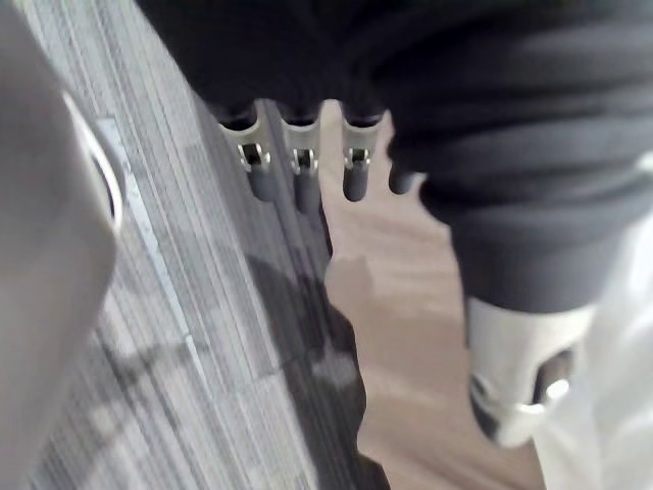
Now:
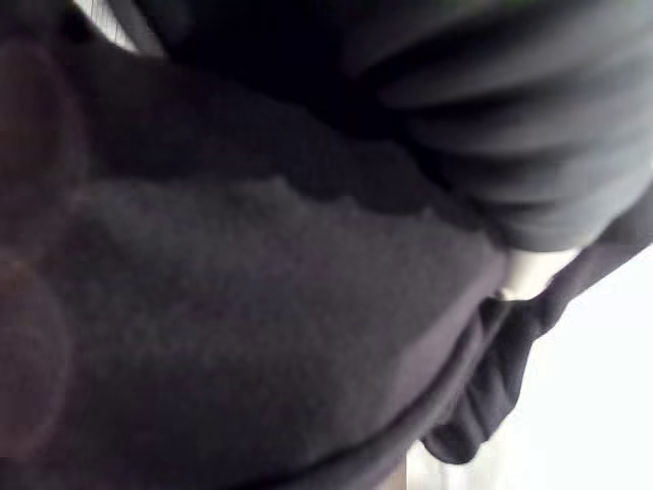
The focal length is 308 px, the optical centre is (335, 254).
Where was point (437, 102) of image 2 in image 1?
moved
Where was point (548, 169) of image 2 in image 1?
moved
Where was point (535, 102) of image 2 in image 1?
moved
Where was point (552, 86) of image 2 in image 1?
moved
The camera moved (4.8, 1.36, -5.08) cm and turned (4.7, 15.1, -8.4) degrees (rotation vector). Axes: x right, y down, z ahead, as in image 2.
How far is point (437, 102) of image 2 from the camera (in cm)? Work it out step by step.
In image 1: it moved, so can't triangulate
Depth ≈ 5.9 cm
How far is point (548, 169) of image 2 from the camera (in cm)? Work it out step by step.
In image 1: it moved, so can't triangulate
Depth ≈ 6.6 cm
